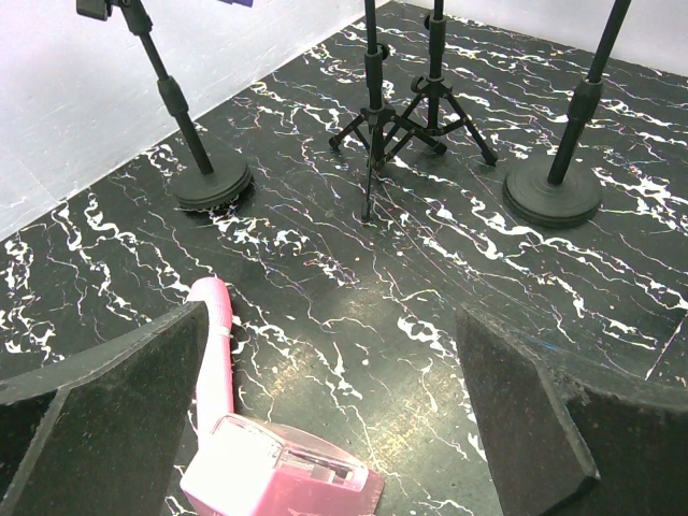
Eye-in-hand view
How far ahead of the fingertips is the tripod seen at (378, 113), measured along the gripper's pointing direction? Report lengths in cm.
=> 35.9
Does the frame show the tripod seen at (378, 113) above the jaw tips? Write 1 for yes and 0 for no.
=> 1
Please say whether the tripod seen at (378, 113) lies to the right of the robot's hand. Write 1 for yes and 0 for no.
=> 1
